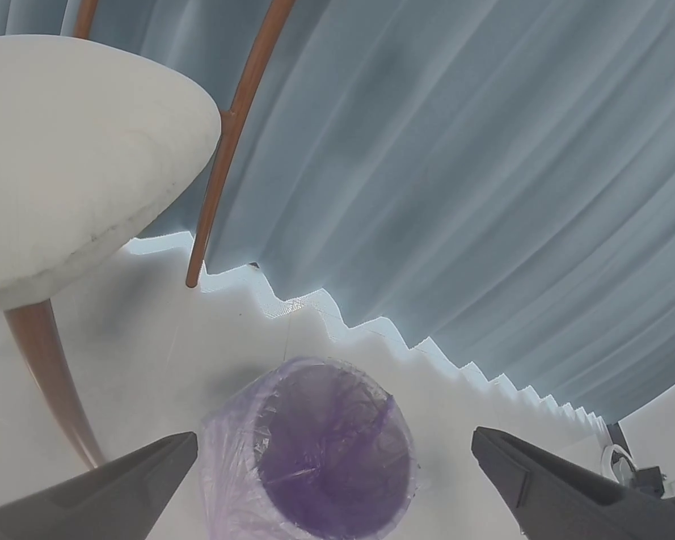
what depth is point [506, 311] at
Tell me briefly. -> From the viewpoint of this photo, point [506, 311] is 29.5 inches away.
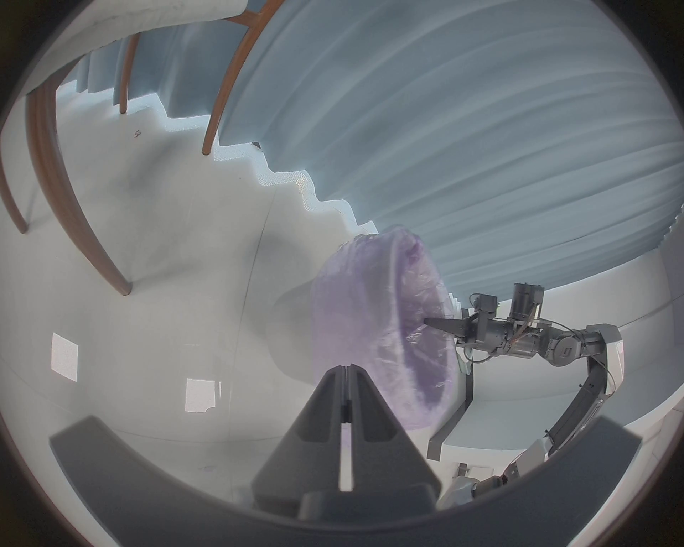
what depth is point [284, 411] at
Tell me briefly. -> From the viewpoint of this photo, point [284, 411] is 16.3 inches away.
